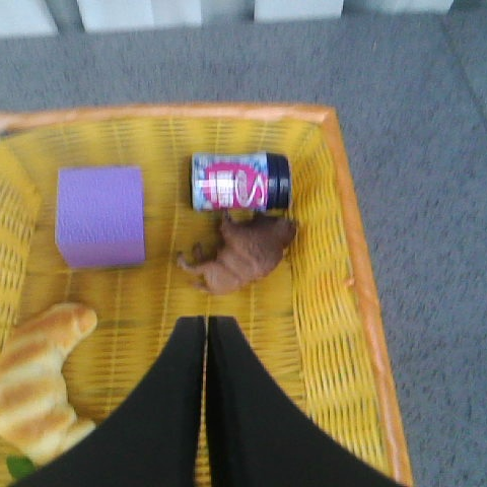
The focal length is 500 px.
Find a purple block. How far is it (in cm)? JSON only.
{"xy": [99, 218], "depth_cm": 35.6}
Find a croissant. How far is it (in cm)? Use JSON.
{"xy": [33, 416], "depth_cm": 31.7}
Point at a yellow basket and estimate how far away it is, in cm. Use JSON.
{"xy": [308, 319], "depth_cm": 37.2}
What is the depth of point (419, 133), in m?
0.474
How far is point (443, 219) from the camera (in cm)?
43.3
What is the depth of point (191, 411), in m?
0.076
